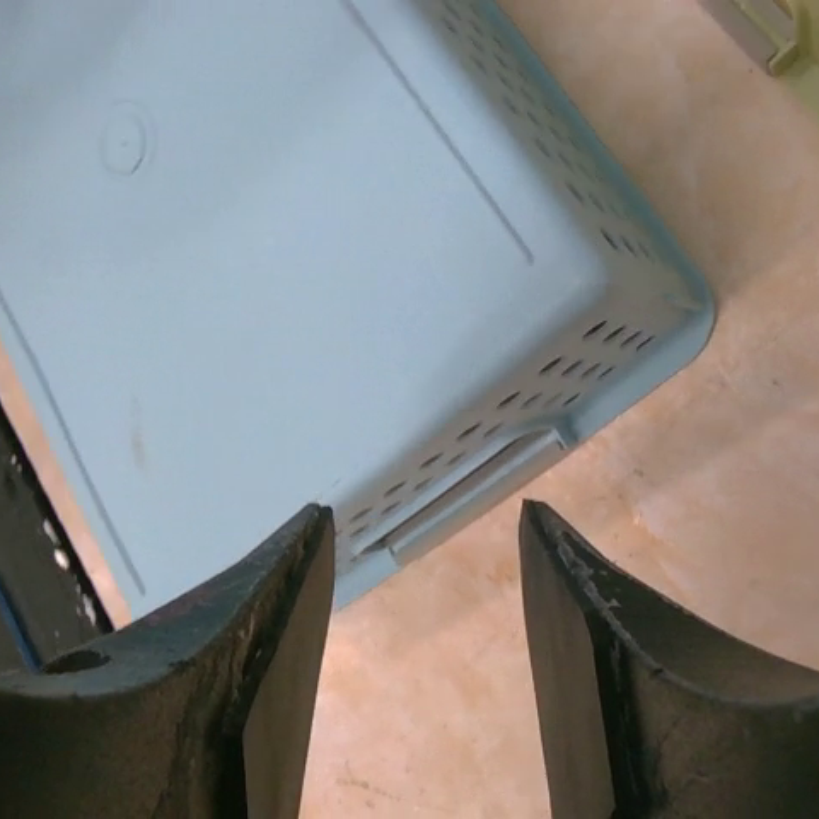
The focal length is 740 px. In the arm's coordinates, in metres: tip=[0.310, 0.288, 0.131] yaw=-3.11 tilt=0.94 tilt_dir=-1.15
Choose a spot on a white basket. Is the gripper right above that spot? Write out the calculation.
White basket: at (342, 289)
Going straight down, the gripper lands at: (585, 468)
Offset right in the image ≈ -0.040 m
Offset up in the image ≈ 0.052 m
Image right, in the arm's axes = (cos(yaw), sin(yaw)) = (cos(-3.11), sin(-3.11)) = (-1.000, -0.032)
Image up, in the arm's axes = (-sin(yaw), cos(yaw)) = (0.032, -1.000)
Move = offset right × image right + offset up × image up = -0.040 × (-1.000, -0.032) + 0.052 × (0.032, -1.000) = (0.042, -0.051) m
Target = tip + move = (0.310, 0.288) + (0.042, -0.051) = (0.352, 0.237) m
Distance to move = √(0.042² + (-0.051)²) = 0.066 m
Lined up (within 0.02 m)? 0.066 ≥ 0.02, so no
